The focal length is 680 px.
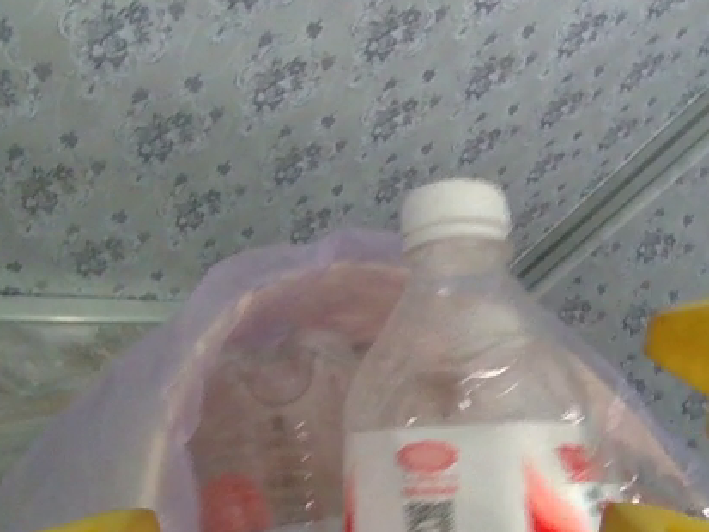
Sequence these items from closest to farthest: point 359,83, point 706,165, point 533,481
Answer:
point 533,481 < point 359,83 < point 706,165

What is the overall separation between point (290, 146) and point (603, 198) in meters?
0.436

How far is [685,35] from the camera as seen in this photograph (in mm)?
621

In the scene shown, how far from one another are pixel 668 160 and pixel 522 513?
69.9 cm

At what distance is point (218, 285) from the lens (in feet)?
0.664

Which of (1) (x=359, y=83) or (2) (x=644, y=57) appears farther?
(2) (x=644, y=57)

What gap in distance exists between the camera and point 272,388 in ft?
0.722

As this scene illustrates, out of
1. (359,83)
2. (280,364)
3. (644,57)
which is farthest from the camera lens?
(644,57)

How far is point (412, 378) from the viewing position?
0.562 ft

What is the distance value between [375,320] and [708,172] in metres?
0.634

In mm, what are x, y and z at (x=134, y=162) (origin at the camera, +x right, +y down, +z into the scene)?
(-154, -72, 476)

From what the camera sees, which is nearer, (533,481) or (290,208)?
(533,481)

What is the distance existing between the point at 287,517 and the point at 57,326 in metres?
0.375

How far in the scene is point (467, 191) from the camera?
0.193 meters

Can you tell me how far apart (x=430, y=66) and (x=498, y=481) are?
42.2 centimetres

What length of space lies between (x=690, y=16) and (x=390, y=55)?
30.5 cm

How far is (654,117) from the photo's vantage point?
0.719 m

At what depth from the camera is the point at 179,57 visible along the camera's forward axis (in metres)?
0.424

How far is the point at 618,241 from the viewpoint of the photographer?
80.6 cm

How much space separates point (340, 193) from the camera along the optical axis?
0.601m

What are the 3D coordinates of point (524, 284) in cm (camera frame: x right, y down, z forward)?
(22.0, 2.4, 87.0)

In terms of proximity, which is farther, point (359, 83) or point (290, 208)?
point (290, 208)

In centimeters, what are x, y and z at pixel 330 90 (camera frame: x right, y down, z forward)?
(-1.7, -12.9, 49.8)
